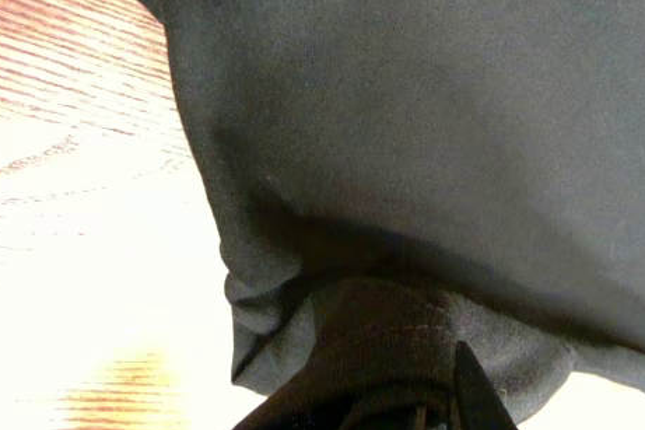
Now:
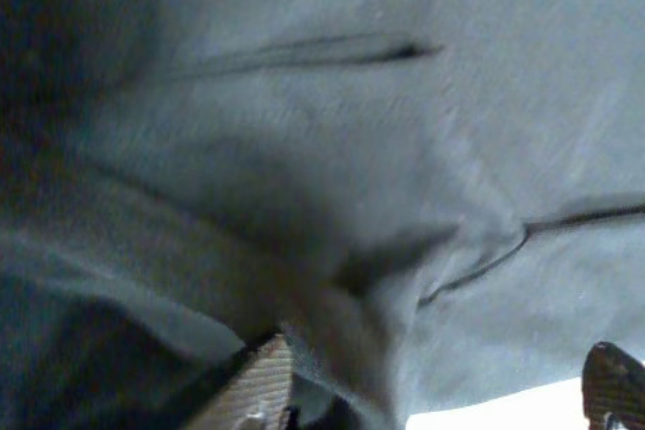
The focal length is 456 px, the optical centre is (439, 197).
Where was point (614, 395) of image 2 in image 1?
on the gripper
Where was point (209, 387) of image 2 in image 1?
on the gripper
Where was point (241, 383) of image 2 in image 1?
on the gripper
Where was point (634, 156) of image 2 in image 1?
out of view
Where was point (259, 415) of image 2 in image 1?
on the gripper
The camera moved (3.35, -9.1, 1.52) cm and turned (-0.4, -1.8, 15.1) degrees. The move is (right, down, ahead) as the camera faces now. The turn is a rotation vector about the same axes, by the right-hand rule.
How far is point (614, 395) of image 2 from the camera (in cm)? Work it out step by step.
Same point in image 1: it moves with the camera, so can't triangulate
Depth ≈ 7.9 cm
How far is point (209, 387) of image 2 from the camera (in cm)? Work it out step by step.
Same point in image 1: it moves with the camera, so can't triangulate
Depth ≈ 6.8 cm
